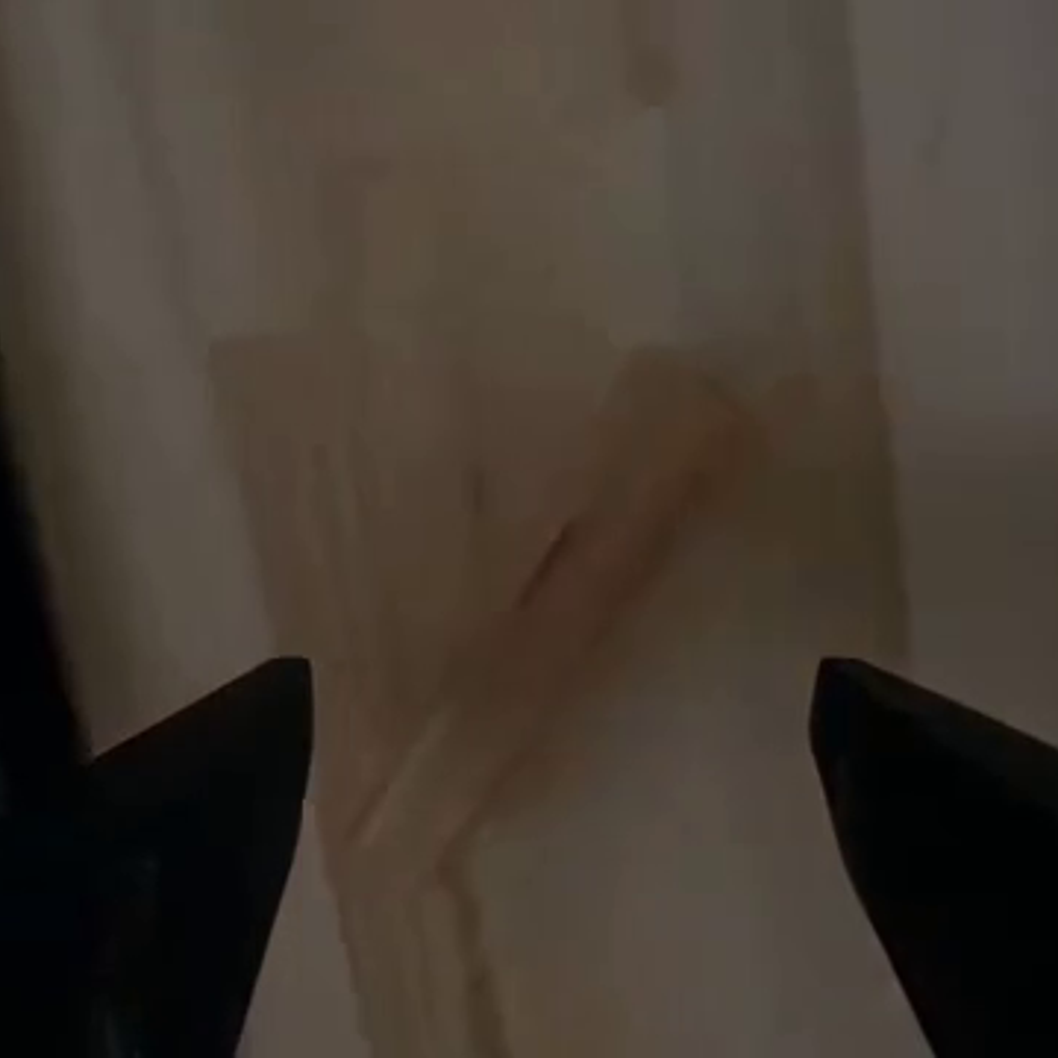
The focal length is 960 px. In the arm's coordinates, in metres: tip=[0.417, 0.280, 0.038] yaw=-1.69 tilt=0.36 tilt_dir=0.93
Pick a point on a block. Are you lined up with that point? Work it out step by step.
Block: pixel (580, 533)
Spot straight below the gripper: (633, 633)
Offset right in the picture ~ -0.008 m
Offset up in the picture ~ 0.015 m
Picture right, in the arm's axes = (cos(yaw), sin(yaw)) = (cos(-1.69), sin(-1.69)) = (-0.119, -0.993)
Picture up, in the arm's axes = (-sin(yaw), cos(yaw)) = (0.993, -0.119)
Move = offset right * picture right + offset up * picture up = -0.008 * (-0.119, -0.993) + 0.015 * (0.993, -0.119) = (0.016, 0.006) m
New position = tip + move = (0.417, 0.280) + (0.016, 0.006) = (0.433, 0.286) m
Length of the move = sqrt(0.016**2 + 0.006**2) = 0.017 m
Lined up (within 0.02 m)? 0.017 < 0.02, so yes
